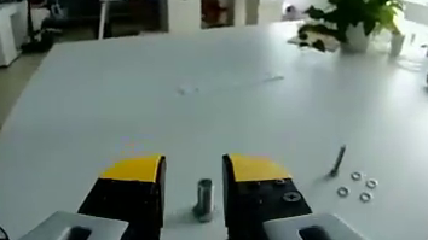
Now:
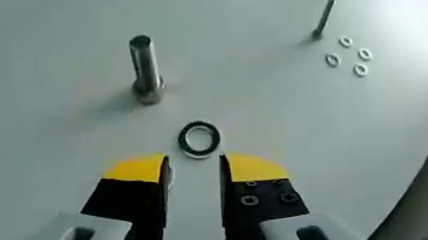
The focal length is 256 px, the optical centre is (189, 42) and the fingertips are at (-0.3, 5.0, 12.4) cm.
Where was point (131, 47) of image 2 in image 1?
[198, 186]
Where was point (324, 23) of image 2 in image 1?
[338, 164]
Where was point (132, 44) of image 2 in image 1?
[199, 184]
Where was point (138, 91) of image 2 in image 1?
[197, 212]
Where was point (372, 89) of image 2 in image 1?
[374, 209]
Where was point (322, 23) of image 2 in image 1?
[336, 165]
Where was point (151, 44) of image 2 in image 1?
[212, 185]
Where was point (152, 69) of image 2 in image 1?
[210, 200]
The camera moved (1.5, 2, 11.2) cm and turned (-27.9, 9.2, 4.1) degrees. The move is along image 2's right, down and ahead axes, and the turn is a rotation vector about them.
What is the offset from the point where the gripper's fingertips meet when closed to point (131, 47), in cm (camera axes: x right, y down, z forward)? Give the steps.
Same point in image 1: (198, 186)
Lens distortion: too large to triangulate
Estimated depth ≈ 19.5 cm
Right of the camera ≈ -4.6 cm
Down from the camera ≈ 0.4 cm
From the fingertips = (right, down, depth) − fingertips = (-4.6, 0.4, 19.5) − (-0.3, 5.0, 12.4) = (-4.3, -4.6, 7.1) cm
Would the fingertips close on that exact spot? no
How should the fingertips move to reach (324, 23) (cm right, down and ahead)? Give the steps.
Same point in image 1: (338, 164)
Lens distortion: too large to triangulate
Estimated depth ≈ 27.5 cm
Right of the camera ≈ 16.1 cm
Down from the camera ≈ -2.3 cm
From the fingertips = (right, down, depth) − fingertips = (16.1, -2.3, 27.5) − (-0.3, 5.0, 12.4) = (16.4, -7.3, 15.1) cm
Would the fingertips close on that exact spot? no
